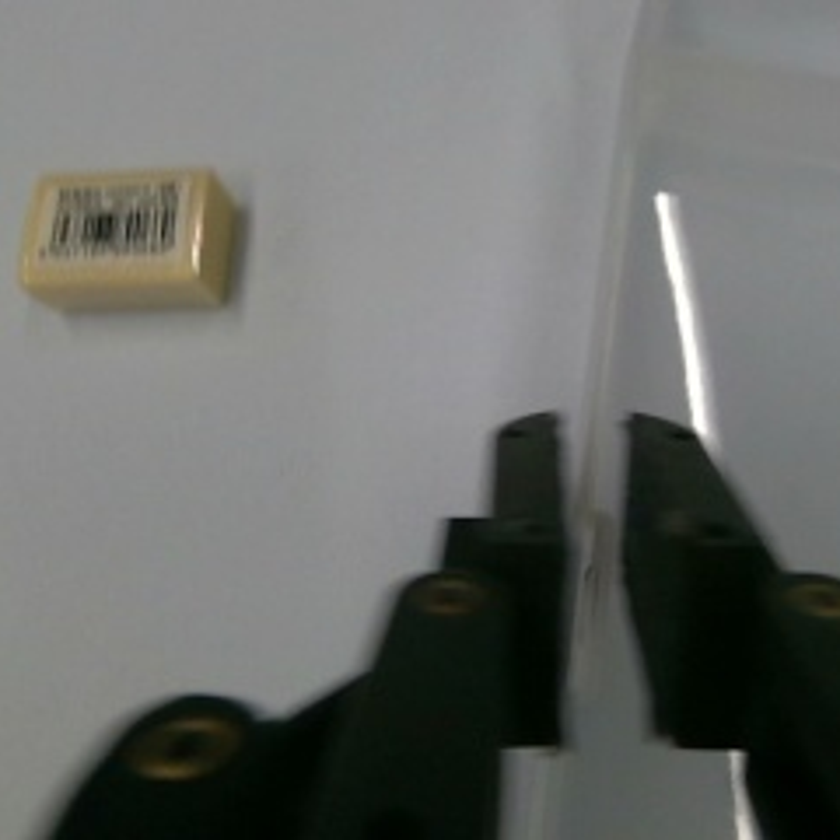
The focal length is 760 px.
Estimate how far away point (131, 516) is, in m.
0.131
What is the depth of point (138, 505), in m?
0.132
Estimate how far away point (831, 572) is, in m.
0.121
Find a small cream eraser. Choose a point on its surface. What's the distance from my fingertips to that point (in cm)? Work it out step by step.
Where the fingertips would meet: pixel (573, 464), depth ≈ 11.2 cm
Small cream eraser: pixel (124, 229), depth ≈ 13.3 cm
Forward = object depth - fingertip depth = 13.3 - 11.2 = 2.1 cm
Right of the fingertips ≈ -7.7 cm
Down from the fingertips ≈ -4.0 cm
Straight-line distance = √(forward² + right² + down²) = √(2.1² + (-7.7)² + (-4.0)²) = 8.9 cm
